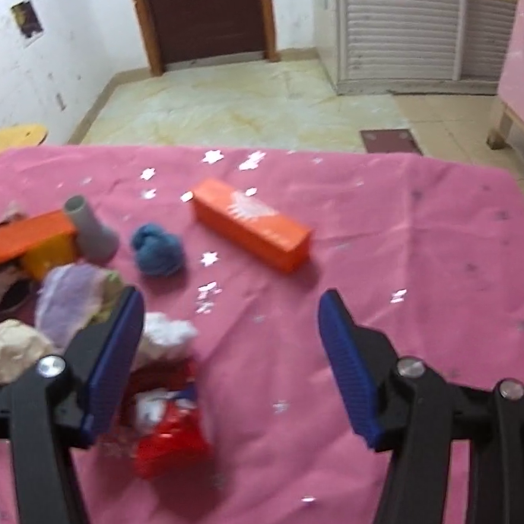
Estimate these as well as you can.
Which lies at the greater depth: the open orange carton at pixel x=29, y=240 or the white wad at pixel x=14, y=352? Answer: The open orange carton.
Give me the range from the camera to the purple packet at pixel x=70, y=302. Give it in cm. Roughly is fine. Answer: 20 cm or so.
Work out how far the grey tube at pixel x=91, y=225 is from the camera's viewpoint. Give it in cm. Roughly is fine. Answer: It's 25 cm away.
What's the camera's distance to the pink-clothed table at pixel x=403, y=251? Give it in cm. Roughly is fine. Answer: 23 cm.
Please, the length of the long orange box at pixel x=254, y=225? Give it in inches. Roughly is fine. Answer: 4 in end to end.
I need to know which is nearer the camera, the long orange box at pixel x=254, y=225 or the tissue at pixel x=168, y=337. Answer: The closer one is the tissue.
